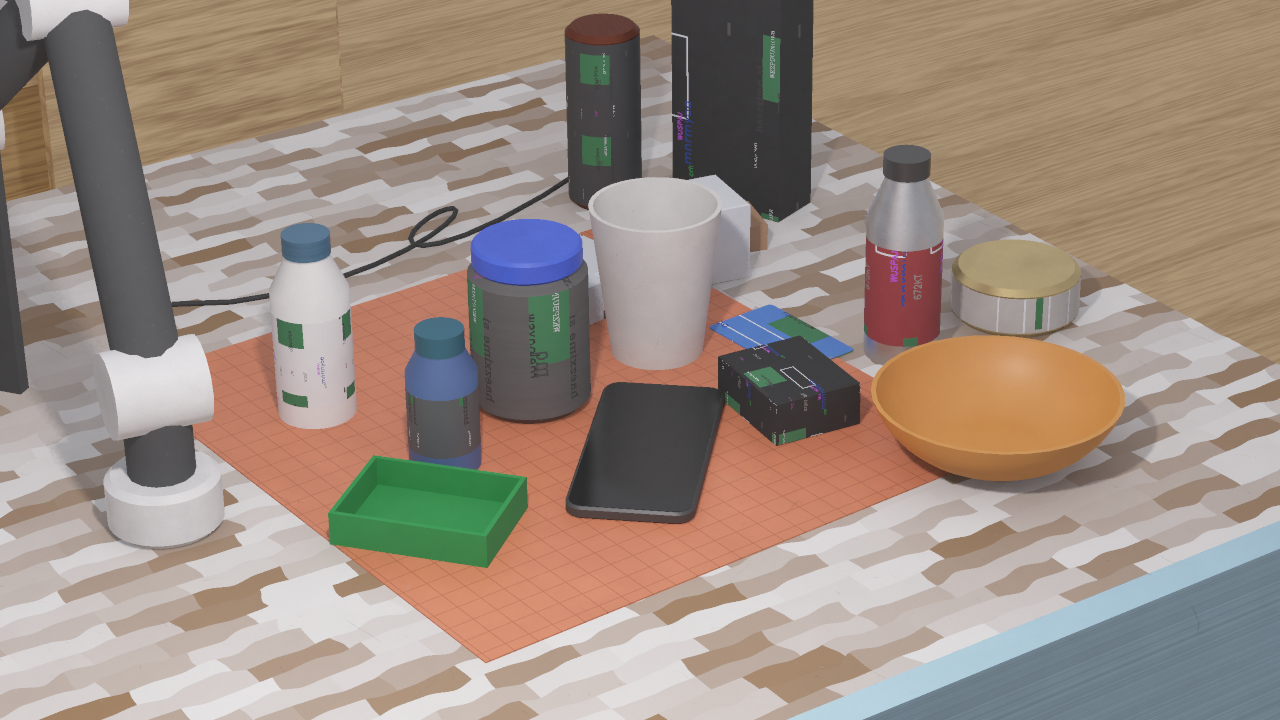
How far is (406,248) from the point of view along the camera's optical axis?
207.6 cm

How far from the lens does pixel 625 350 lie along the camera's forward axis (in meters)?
1.92

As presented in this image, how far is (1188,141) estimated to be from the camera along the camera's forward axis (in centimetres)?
427.0

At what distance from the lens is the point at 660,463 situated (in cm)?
178.9

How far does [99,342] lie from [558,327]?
33.7 centimetres

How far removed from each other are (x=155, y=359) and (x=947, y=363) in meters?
0.49

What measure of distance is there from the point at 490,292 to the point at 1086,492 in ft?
1.24

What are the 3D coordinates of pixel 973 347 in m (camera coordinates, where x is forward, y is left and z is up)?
(1.860, -0.208, 0.008)

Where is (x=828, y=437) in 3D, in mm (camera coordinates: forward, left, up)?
(1832, -116, -48)

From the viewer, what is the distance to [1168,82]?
446.8cm

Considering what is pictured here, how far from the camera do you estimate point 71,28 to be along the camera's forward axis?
1.69 metres

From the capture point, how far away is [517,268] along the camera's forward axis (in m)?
1.80

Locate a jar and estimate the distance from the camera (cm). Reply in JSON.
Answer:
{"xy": [529, 320], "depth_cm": 181.3}

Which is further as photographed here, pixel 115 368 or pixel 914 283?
pixel 914 283

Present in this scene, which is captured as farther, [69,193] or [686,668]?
[69,193]

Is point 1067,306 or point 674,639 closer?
point 674,639

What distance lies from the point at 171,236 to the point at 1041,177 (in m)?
2.25

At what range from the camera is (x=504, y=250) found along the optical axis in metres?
1.82
